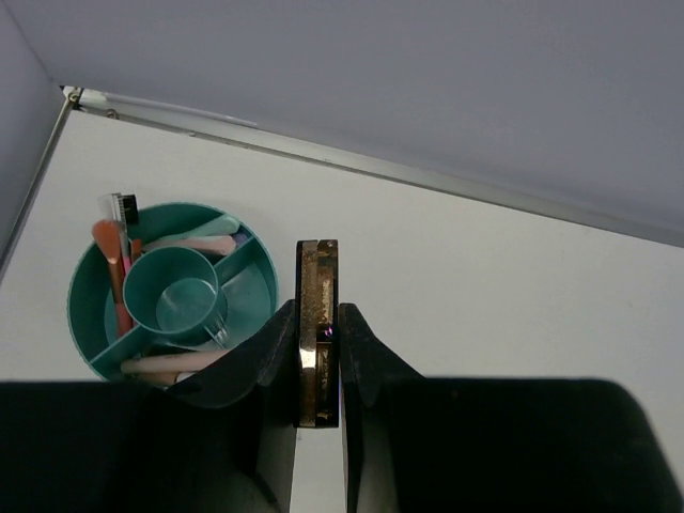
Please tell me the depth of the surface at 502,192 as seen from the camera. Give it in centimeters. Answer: Approx. 51.3cm
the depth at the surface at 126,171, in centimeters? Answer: Approx. 42.4cm
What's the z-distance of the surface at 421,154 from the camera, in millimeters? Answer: Approx. 492mm
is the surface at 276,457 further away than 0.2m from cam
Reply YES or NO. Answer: NO
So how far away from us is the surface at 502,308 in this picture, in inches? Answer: Approx. 18.1in
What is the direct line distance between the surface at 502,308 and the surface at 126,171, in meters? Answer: Approx. 0.424m
